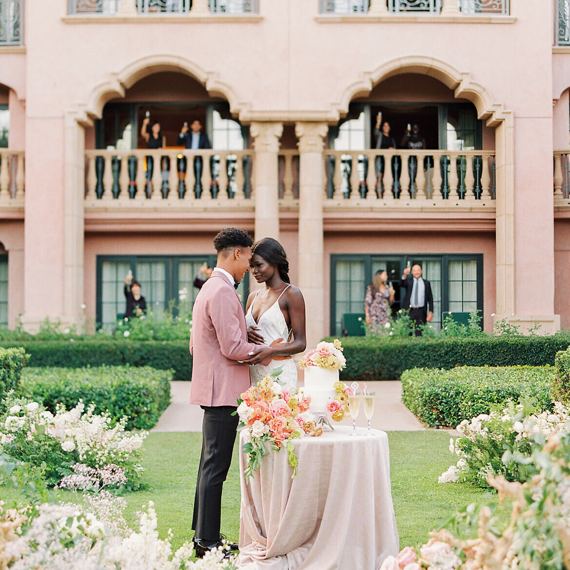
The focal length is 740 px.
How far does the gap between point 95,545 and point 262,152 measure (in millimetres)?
13764

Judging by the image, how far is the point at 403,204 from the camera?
55.0 ft

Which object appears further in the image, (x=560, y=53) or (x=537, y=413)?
(x=560, y=53)

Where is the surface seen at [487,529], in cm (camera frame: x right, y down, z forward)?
(67, 81, 245)

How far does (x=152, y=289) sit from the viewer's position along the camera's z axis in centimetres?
1783

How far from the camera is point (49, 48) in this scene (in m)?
16.1

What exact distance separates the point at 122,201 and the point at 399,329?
22.4 feet

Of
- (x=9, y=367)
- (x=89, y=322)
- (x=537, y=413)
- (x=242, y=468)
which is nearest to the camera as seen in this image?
(x=242, y=468)

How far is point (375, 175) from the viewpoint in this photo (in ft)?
56.9

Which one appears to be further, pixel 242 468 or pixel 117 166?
pixel 117 166

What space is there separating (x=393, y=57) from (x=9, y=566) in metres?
15.0

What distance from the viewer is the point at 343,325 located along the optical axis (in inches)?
688

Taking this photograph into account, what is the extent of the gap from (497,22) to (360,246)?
5.78 metres

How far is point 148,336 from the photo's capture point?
14500 millimetres

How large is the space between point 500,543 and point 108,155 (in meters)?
15.8

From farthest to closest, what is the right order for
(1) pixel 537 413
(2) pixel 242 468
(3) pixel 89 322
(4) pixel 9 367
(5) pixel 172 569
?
(3) pixel 89 322
(4) pixel 9 367
(1) pixel 537 413
(2) pixel 242 468
(5) pixel 172 569

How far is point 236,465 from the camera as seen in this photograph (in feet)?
26.3

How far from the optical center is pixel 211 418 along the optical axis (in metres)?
4.91

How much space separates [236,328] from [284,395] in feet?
1.79

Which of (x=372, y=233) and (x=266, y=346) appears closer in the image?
(x=266, y=346)

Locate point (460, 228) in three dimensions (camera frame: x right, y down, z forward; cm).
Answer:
(408, -130, 1722)

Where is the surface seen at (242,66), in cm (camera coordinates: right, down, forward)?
(-93, -475, 1608)

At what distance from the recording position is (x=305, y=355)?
5035 millimetres
